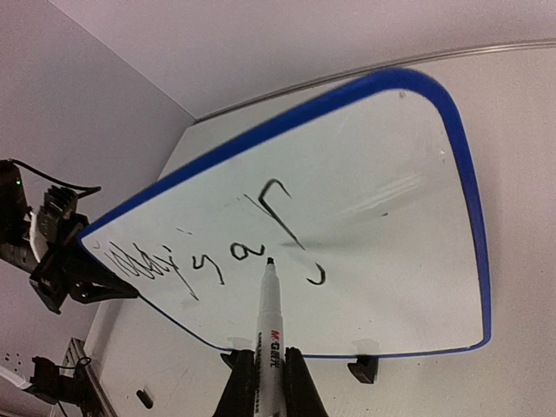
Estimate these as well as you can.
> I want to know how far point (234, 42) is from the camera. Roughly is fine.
Close to 55 cm.
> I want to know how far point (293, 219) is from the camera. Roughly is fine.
Close to 13 cm.
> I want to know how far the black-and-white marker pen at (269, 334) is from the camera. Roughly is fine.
Close to 9 cm.
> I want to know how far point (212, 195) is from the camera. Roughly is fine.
Close to 14 cm.
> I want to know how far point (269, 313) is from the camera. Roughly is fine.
Close to 11 cm.
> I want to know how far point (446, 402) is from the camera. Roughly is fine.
Close to 18 cm.
